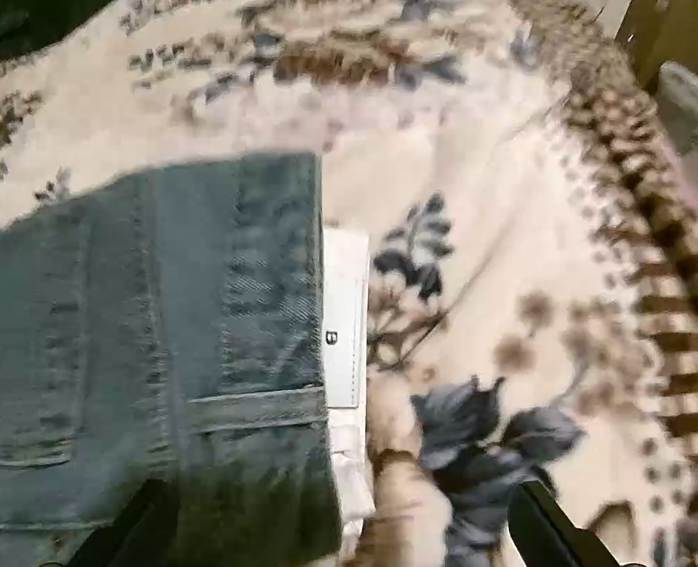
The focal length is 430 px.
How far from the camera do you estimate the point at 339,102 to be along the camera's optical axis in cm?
34.0

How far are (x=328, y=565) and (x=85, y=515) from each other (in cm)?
12.0

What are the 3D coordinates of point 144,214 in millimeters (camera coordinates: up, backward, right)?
(34, -172, -90)

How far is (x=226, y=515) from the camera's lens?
0.118m

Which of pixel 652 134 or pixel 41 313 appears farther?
pixel 652 134

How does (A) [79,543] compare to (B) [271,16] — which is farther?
(B) [271,16]

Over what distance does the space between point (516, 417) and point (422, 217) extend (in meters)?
0.137

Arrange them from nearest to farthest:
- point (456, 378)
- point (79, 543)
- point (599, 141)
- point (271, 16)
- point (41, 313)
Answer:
point (79, 543) → point (41, 313) → point (456, 378) → point (599, 141) → point (271, 16)

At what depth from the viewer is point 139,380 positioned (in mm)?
142

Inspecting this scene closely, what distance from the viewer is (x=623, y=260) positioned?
0.258 meters

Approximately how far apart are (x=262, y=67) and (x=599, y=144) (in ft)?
1.054

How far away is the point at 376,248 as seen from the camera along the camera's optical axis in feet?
0.854

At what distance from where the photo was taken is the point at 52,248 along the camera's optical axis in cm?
17.3

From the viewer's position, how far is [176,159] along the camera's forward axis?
0.314 m

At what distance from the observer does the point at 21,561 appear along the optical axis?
3.88 inches

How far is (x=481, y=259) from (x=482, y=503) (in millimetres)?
145

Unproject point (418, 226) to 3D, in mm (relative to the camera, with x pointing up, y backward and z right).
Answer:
(38, -269, 44)

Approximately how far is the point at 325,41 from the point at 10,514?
46.9 centimetres

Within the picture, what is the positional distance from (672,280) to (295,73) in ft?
1.198

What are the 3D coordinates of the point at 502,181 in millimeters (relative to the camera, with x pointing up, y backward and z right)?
(77, -290, 111)

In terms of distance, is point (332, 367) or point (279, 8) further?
point (279, 8)

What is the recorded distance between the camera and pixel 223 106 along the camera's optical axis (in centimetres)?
34.7

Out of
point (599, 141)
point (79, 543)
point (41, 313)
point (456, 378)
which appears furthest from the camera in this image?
point (599, 141)
